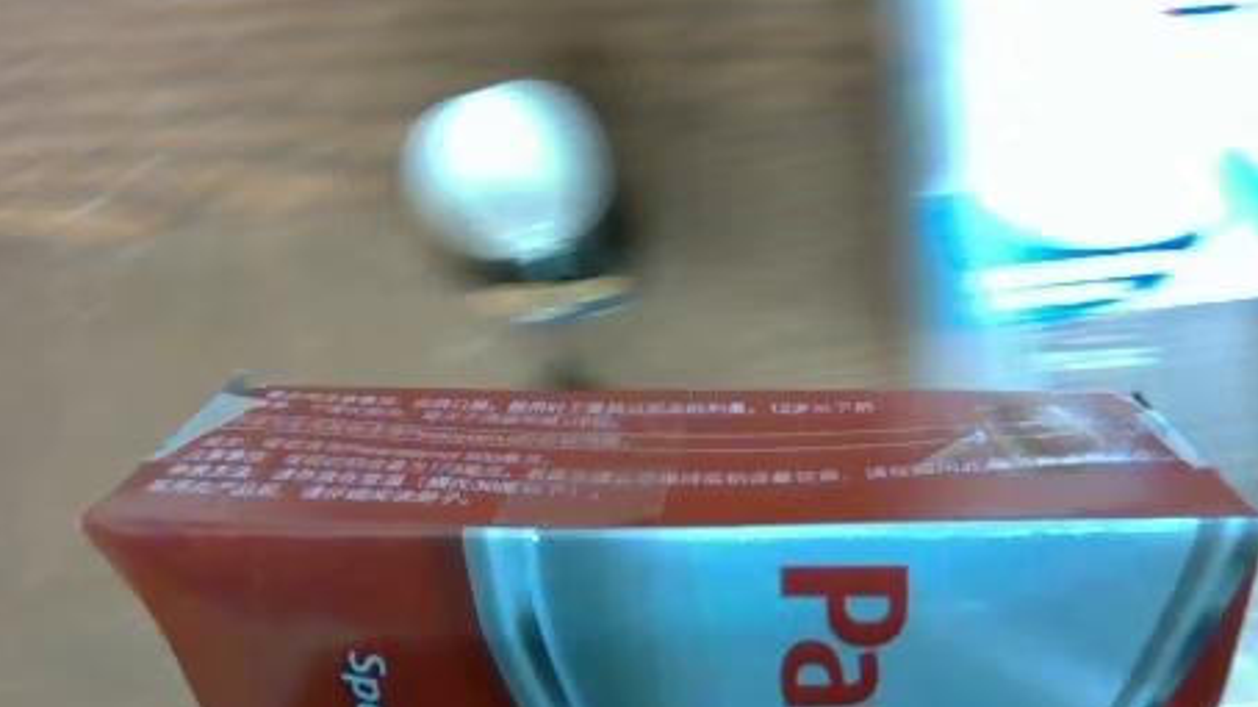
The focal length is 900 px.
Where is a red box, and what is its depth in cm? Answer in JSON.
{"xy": [702, 677], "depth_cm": 5.7}
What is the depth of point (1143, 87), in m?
0.254
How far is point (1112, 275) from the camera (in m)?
0.256
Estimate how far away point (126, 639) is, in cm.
28.2
